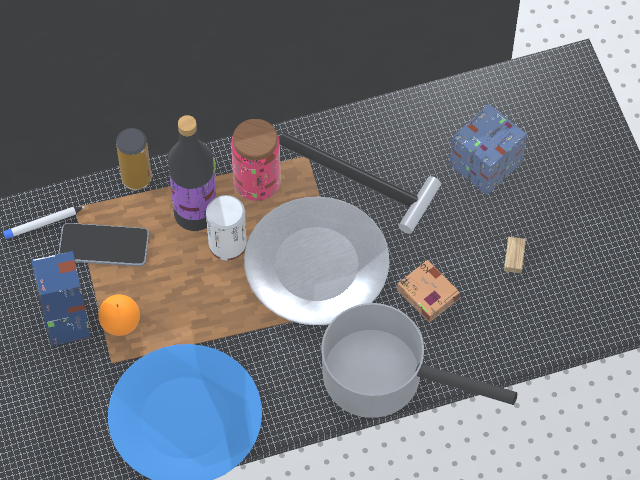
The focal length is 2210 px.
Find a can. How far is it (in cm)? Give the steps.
Position in the image: (133, 159)
Endpoints: (119, 161), (148, 157)
Size in the image = √((148 − 119)² + (161 − 157)²) = 29 px
Actual size ≈ 5.0 cm
Depth = focal length × actual size ÷ size in the image = 2210 × 5.0 ÷ 29 = 381.0 cm
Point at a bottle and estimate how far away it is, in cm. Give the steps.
Position in the image: (191, 177)
Endpoints: (170, 175), (213, 171)
Size in the image = √((213 − 170)² + (175 − 171)²) = 43 px
Actual size ≈ 7.2 cm
Depth = focal length × actual size ÷ size in the image = 2210 × 7.2 ÷ 43 = 370.0 cm
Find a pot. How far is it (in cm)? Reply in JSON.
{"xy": [384, 363], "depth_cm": 373.7}
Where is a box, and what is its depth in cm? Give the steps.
Position in the image: (487, 149)
Endpoints: (462, 174), (513, 123)
Size in the image = √((513 − 462)² + (174 − 123)²) = 72 px
Actual size ≈ 13.1 cm
Depth = focal length × actual size ÷ size in the image = 2210 × 13.1 ÷ 72 = 402.1 cm
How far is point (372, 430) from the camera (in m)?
4.648
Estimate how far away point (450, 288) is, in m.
3.779
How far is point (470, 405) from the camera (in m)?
4.676
